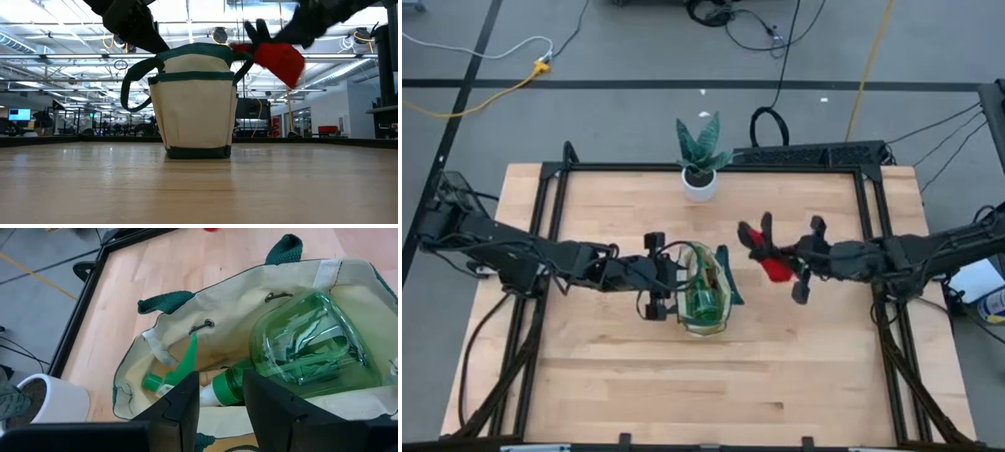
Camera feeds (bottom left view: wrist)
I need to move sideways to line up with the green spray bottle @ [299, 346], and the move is 7.0 cm to the right.
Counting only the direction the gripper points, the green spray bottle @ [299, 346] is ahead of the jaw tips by 5.7 cm.
